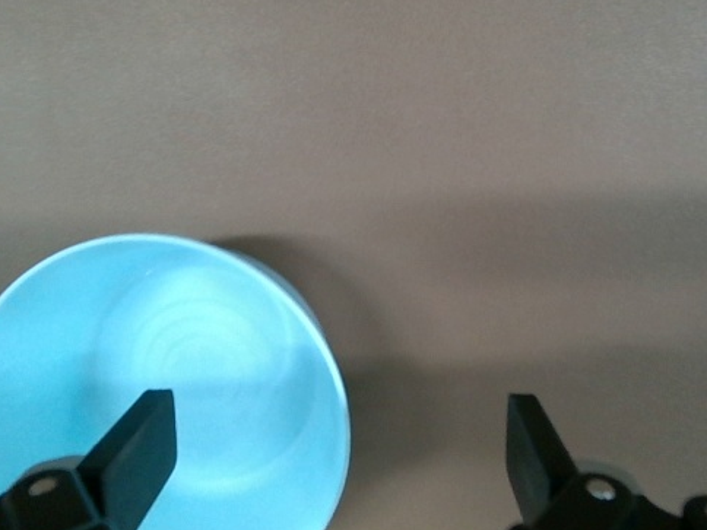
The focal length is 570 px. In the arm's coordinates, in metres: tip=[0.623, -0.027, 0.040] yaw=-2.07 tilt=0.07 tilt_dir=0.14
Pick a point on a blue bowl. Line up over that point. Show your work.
Blue bowl: at (121, 316)
Going straight down, the gripper lands at: (346, 405)
Offset right in the image ≈ -0.085 m
Offset up in the image ≈ 0.016 m
Image right, in the arm's axes = (cos(yaw), sin(yaw)) = (cos(-2.07), sin(-2.07)) = (-0.479, -0.878)
Image up, in the arm's axes = (-sin(yaw), cos(yaw)) = (0.878, -0.479)
Move = offset right × image right + offset up × image up = -0.085 × (-0.479, -0.878) + 0.016 × (0.878, -0.479) = (0.055, 0.067) m
New position = tip + move = (0.623, -0.027) + (0.055, 0.067) = (0.678, 0.040) m
Length of the move = √(0.055² + 0.067²) = 0.087 m
Lined up already (within 0.02 m)? 0.087 ≥ 0.02, so no
